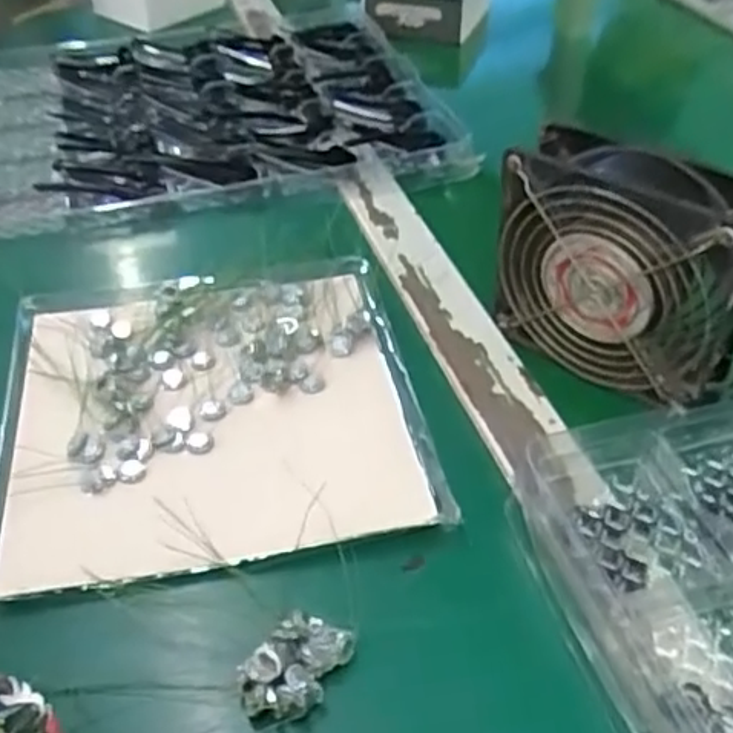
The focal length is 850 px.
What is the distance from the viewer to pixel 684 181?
0.400 m

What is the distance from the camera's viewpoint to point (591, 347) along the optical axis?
457mm

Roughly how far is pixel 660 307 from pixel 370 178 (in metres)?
0.260

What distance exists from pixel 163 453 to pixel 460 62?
610 millimetres

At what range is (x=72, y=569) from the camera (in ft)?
1.141

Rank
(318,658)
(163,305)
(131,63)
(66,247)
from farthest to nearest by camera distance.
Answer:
(131,63), (66,247), (163,305), (318,658)

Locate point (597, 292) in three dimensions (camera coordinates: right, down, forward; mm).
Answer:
(115, -38, 433)

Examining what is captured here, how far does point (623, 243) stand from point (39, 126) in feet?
1.645

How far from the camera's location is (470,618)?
0.350 m

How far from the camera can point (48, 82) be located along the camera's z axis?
75.2 centimetres

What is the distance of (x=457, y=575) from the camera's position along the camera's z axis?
1.194 ft

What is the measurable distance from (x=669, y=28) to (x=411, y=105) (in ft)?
1.690

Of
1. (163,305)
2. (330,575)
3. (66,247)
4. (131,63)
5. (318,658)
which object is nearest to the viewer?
(318,658)

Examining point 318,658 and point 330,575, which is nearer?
point 318,658

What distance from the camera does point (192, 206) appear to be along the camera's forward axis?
1.931 ft

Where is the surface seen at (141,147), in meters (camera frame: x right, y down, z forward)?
(-0.171, -0.166, 0.637)

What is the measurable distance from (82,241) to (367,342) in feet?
0.759

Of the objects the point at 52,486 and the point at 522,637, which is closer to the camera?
the point at 522,637

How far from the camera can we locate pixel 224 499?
37.9cm

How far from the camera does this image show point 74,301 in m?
0.506

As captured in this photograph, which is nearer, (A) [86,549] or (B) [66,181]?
(A) [86,549]

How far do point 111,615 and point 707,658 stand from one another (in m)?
0.231

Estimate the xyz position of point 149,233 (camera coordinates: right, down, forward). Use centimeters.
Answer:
(-14.9, -9.1, 57.7)
